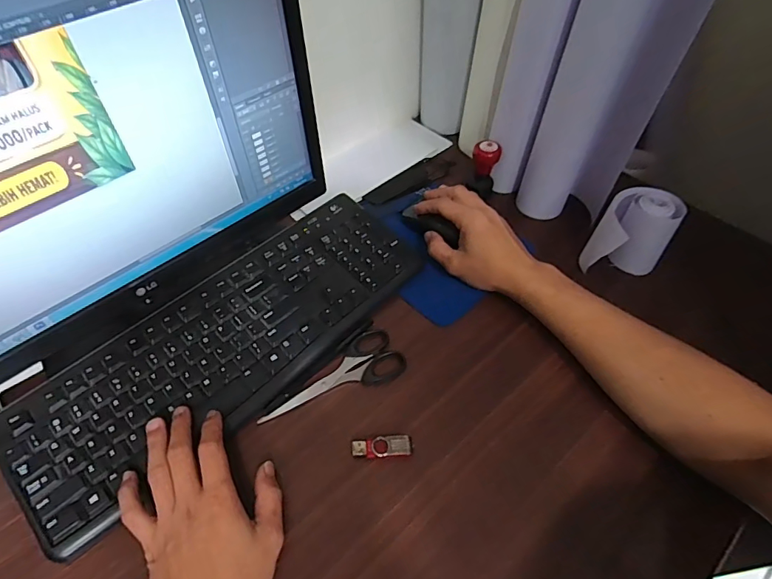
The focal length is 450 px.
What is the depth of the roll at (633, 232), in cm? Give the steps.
Opposite edges: (635, 187), (584, 272)
True span across the view: about 11.1 cm
Span in pixels = sqrt((635 - 584)^2 + (272 - 187)^2) = 99 px
Depth = focal length * true span / span in pixels = 450 * 11.1 / 99 = 50.5 cm
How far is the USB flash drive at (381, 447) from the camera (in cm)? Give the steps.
Opposite edges: (351, 449), (412, 444)
True span across the view: about 5.5 cm
Span in pixels = sqrt((412 - 351)^2 + (449 - 444)^2) = 61 px
Depth = focal length * true span / span in pixels = 450 * 5.5 / 61 = 40.6 cm
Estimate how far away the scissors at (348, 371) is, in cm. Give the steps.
Opposite edges: (258, 424), (384, 330)
True span across the view: about 15.7 cm
Span in pixels = sqrt((384 - 258)^2 + (424 - 330)^2) = 157 px
Depth = focal length * true span / span in pixels = 450 * 15.7 / 157 = 45.0 cm
